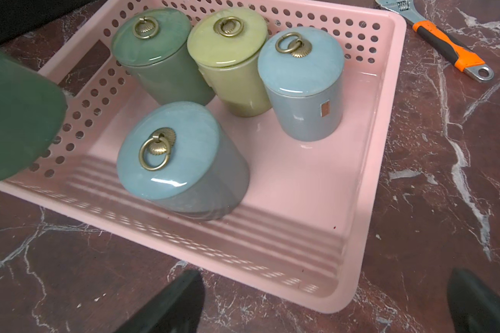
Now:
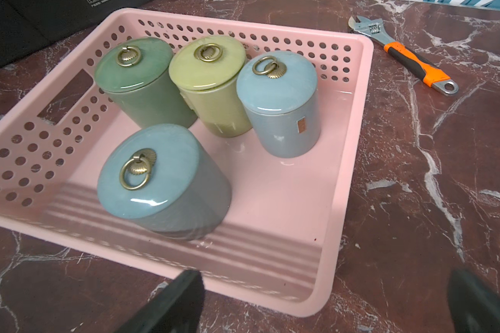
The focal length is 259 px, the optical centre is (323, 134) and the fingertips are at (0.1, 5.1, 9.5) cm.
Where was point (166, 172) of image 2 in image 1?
[186, 153]
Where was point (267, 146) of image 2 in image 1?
[287, 128]
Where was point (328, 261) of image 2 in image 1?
[354, 255]
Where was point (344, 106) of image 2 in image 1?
[367, 89]
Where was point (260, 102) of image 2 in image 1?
[283, 83]
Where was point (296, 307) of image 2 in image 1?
[317, 302]
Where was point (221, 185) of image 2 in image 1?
[240, 167]
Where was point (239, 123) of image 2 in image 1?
[257, 102]
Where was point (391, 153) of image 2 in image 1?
[416, 142]
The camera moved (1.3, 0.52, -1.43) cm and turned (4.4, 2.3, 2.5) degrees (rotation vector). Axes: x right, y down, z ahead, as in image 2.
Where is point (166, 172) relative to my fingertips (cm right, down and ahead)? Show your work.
Same point in image 1: (186, 153)
Lens distortion: small
With the camera's turn undone = (186, 153) rotated by (-4.4, -2.3, -2.5) degrees = (172, 180)
Parallax in y = 180 - 172 = 8 px, too small to triangulate
Depth by eye ≈ 20.4 cm
Right of the camera ≈ -12.4 cm
Down from the camera ≈ 2.8 cm
Offset = (right, down, depth) - fingertips = (-12.4, 2.8, 20.4) - (0.1, 5.1, 9.5) = (-12.5, -2.3, 10.9) cm
Would the fingertips close on that exact spot? no
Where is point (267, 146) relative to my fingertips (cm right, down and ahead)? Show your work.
Same point in image 1: (287, 128)
Lens distortion: small, but non-square pixels can throw off triangulation
Depth by eye ≈ 30.0 cm
Right of the camera = (x - centre x) · depth / focal length = (267 - 323) · 30.0 / 259 = -6.5 cm
Down from the camera = (y - centre y) · depth / focal length = (146 - 134) · 30.0 / 259 = 1.4 cm
Offset = (right, down, depth) - fingertips = (-6.5, 1.4, 30.0) - (0.1, 5.1, 9.5) = (-6.6, -3.7, 20.5) cm
Would the fingertips close on that exact spot? no
